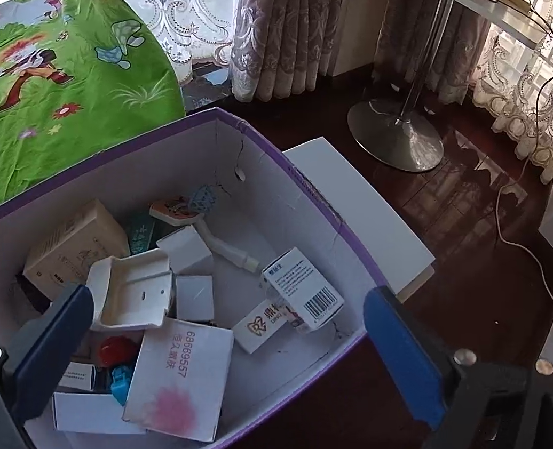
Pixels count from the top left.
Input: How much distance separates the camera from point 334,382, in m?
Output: 0.759m.
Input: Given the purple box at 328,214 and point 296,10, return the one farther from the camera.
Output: Point 296,10.
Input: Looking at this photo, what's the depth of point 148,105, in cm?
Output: 30.5cm.
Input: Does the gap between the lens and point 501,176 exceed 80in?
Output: No.
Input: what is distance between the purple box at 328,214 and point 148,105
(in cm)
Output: 21.2cm.
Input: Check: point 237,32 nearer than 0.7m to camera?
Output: No.
